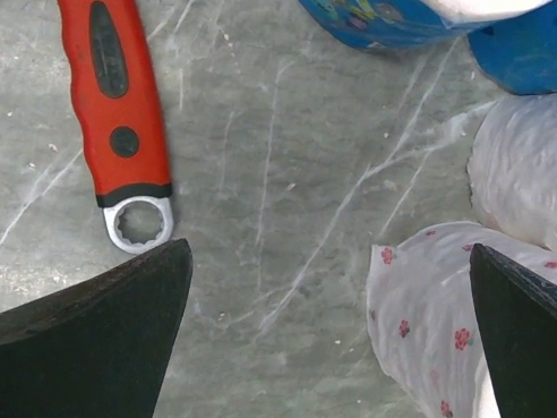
[request] So which is further, the surface at 353,32 or the surface at 62,357?
[reply] the surface at 353,32
[request] For this image, determine the depth of the surface at 122,173. Give it in mm.
[reply] 237mm
[request] Taking depth into account, what's the distance between the surface at 146,161 and the surface at 62,357 (mm)?
[reply] 159mm
[request] Is the surface at 530,134 farther from the camera than the surface at 17,351?
[reply] yes
[request] Quick one: the surface at 393,193 nearer the lens than the surface at 146,161?
[reply] no
